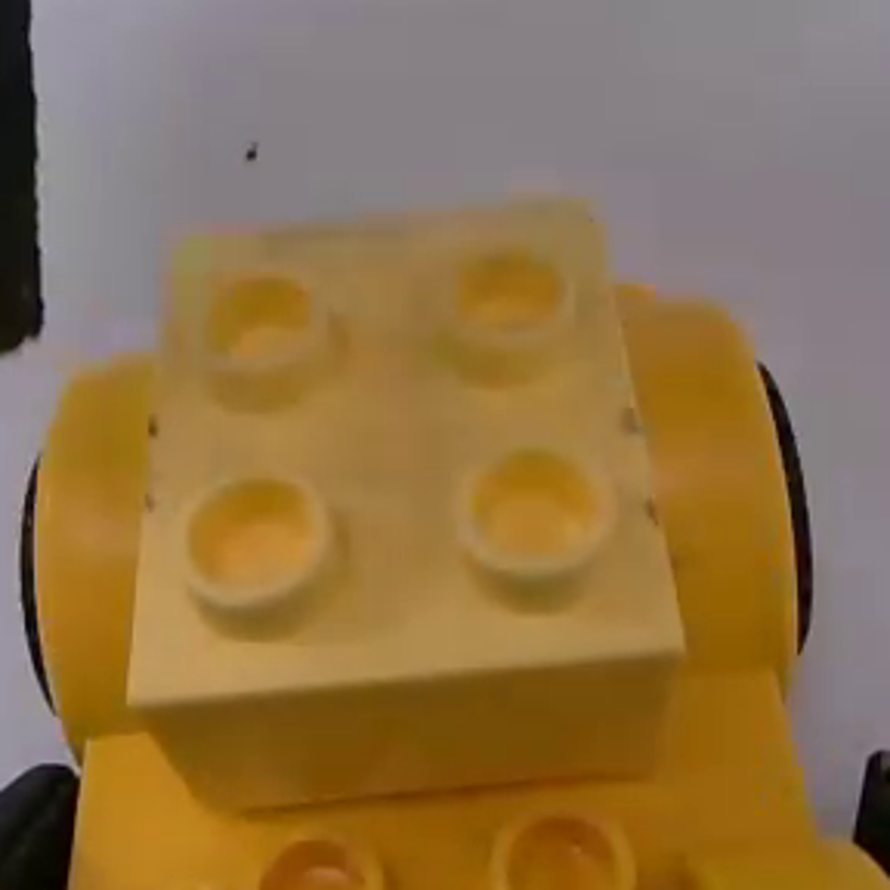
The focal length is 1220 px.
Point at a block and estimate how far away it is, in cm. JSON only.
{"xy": [406, 588], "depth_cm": 7.4}
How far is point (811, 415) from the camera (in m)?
0.126
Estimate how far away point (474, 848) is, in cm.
8.1
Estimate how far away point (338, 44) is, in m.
0.169
